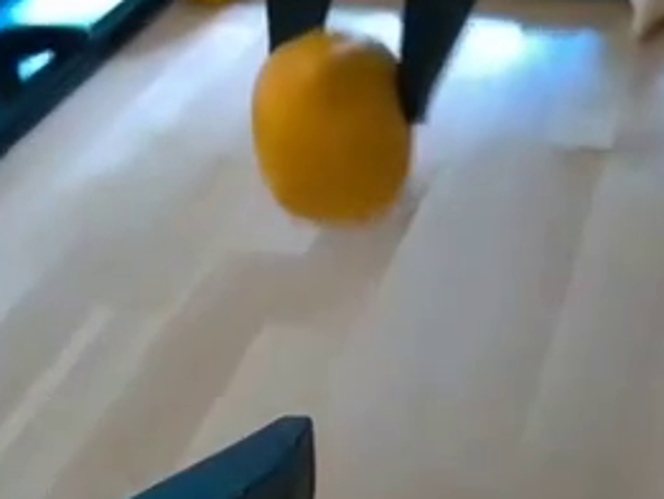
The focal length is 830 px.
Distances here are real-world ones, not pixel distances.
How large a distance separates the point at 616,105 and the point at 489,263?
157 mm

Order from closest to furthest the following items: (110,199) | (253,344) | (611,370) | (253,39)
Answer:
(611,370) < (253,344) < (110,199) < (253,39)

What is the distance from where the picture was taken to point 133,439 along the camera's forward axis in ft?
1.231

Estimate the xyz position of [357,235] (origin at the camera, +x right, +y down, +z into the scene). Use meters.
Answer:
(0.015, -0.007, 0.450)

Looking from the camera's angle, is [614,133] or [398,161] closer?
[398,161]

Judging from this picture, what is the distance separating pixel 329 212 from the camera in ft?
0.818

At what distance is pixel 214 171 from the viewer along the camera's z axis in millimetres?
523

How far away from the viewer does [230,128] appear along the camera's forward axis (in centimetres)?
55.8

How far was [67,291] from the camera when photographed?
1.517ft

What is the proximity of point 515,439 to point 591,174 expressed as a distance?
0.184 m

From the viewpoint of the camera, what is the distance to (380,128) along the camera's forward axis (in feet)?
0.780

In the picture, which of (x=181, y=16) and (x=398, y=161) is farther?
(x=181, y=16)

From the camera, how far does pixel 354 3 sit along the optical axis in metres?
0.661

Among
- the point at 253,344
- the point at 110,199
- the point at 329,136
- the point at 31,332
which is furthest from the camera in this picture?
the point at 110,199

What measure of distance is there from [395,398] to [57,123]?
1.157ft

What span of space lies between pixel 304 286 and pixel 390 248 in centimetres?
5.0

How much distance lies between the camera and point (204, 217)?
489mm

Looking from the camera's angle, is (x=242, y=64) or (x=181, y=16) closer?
(x=242, y=64)

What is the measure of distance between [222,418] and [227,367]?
31 millimetres

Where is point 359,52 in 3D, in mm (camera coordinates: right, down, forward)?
(9, -56, 243)

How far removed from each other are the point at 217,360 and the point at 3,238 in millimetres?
183

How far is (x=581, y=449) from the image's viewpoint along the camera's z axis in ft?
1.050

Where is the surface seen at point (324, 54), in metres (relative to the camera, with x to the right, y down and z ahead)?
(-0.001, -0.054, 0.240)
